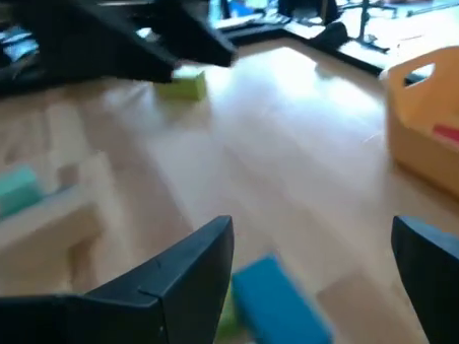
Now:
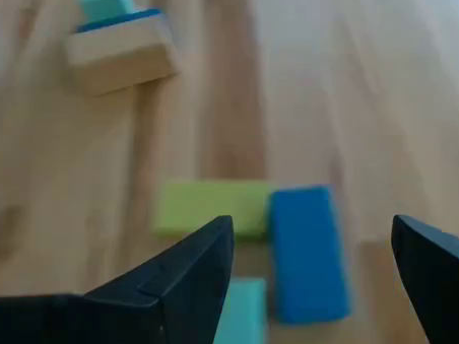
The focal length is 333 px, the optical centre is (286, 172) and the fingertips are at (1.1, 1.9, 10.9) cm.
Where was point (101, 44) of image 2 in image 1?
[24, 222]
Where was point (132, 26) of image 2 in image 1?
[54, 200]
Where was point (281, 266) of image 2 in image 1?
[262, 327]
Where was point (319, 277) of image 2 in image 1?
[296, 322]
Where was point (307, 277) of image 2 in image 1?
[287, 326]
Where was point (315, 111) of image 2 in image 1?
[236, 214]
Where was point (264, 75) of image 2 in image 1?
[183, 204]
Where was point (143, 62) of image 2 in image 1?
[71, 225]
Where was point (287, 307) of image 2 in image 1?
out of view
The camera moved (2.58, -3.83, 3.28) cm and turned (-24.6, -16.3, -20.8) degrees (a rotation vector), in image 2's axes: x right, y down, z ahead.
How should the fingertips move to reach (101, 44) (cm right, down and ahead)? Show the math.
Match in image 1: (24, 222)
Lens distortion: small
With the camera's turn undone = (24, 222) rotated by (24.6, 16.3, 20.8) degrees = (162, 8)
Parallax in x = 162 - 101 = 61 px
Pixels from centre = 162 - 286 = -124 px
Depth = (focal length * move right - pixels from centre * move ahead) / parallax = (333 * 2.58 - (-124) * 3.28) / 61 = (859.14 - (-406.72)) / 61 = 1265.86 / 61 = 20.8 cm
Right of the camera: about -11.7 cm
Down from the camera: about -8.1 cm
From the fingertips = (right, down, depth) - fingertips = (-11.7, -8.1, 20.8) - (1.1, 1.9, 10.9) = (-12.8, -10.0, 9.9) cm
Between the fingers? no
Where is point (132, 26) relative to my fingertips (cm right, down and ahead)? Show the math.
Match in image 1: (54, 200)
Lens distortion: small
With the camera's turn undone = (54, 200) rotated by (24.6, 16.3, 20.8) degrees = (188, -6)
Parallax in x = 188 - 132 = 56 px
Pixels from centre = 188 - 286 = -98 px
Depth = (focal length * move right - pixels from centre * move ahead) / parallax = (333 * 2.58 - (-98) * 3.28) / 56 = (859.14 - (-321.44)) / 56 = 1180.58 / 56 = 21.1 cm
Right of the camera: about -9.9 cm
Down from the camera: about -9.3 cm
From the fingertips = (right, down, depth) - fingertips = (-9.9, -9.3, 21.1) - (1.1, 1.9, 10.9) = (-11.0, -11.2, 10.2) cm
Between the fingers? no
